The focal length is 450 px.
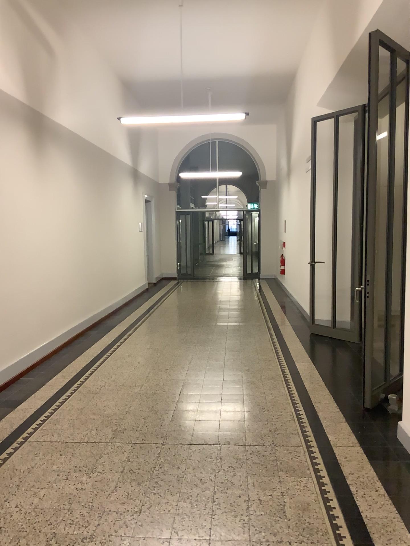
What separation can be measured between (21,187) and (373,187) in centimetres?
356

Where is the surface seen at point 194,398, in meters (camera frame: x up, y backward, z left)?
(-1.19, -4.09, 0.09)

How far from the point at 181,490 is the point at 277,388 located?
1.86 meters

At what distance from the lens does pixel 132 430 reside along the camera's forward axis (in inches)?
136

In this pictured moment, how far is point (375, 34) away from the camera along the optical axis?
13.0 feet

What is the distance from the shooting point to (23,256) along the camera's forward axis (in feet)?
16.2

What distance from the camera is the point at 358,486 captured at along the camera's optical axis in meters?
2.69

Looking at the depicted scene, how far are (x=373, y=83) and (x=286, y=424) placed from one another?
302cm

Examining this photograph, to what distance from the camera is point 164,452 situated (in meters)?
3.12

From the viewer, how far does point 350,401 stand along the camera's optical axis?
399cm

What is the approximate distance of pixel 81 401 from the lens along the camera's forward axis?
404 cm

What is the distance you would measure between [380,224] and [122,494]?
2789 mm

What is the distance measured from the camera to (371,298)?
3.81 metres

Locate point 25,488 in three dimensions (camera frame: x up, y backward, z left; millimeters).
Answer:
(-1322, -2707, 1065)

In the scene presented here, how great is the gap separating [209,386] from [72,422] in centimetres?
135

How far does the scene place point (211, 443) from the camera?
3.24 metres

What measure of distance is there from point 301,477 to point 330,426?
80 cm

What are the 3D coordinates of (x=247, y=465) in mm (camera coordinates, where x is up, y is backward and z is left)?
(-1287, -2947, -283)
